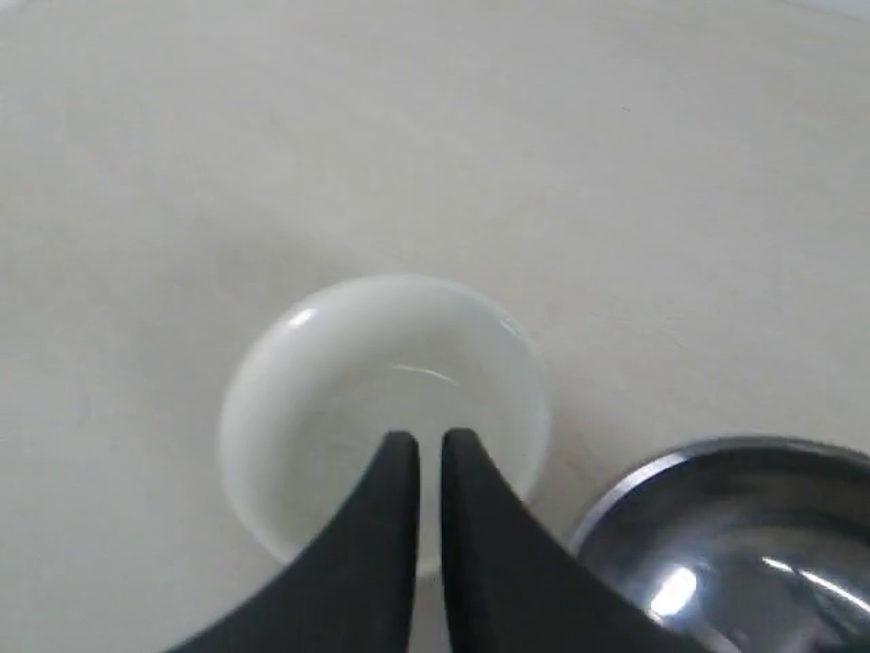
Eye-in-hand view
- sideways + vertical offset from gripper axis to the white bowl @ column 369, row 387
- left by 27 mm / down by 76 mm
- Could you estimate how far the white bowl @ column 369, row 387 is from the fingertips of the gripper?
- 195 mm
